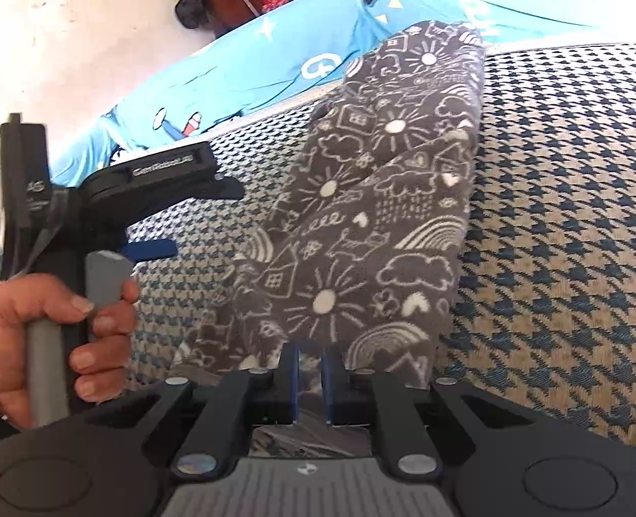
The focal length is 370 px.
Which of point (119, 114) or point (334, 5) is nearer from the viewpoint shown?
point (334, 5)

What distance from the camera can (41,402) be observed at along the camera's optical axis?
146 mm

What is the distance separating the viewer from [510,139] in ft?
1.003

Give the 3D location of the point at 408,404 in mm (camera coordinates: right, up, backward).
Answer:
(20, -33, -78)

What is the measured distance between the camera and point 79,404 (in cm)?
16.5

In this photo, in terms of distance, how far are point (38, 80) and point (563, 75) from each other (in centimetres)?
153.2

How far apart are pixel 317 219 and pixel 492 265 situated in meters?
0.129

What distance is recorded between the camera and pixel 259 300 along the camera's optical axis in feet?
0.812

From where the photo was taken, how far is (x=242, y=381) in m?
0.090

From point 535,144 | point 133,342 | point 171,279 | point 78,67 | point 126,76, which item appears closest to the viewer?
point 535,144

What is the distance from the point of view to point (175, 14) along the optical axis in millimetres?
1563

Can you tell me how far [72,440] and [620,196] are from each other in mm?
320

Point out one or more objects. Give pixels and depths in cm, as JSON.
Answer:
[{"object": "houndstooth cover", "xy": [579, 197], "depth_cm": 22.6}, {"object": "dark grey garment", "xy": [382, 197], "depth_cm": 25.6}]

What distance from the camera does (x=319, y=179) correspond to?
1.063ft

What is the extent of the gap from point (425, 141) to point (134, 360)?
1.107 ft

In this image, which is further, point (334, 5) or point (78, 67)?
point (78, 67)

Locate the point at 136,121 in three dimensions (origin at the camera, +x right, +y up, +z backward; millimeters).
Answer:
(-444, 339, -804)

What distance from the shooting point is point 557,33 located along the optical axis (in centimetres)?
39.1
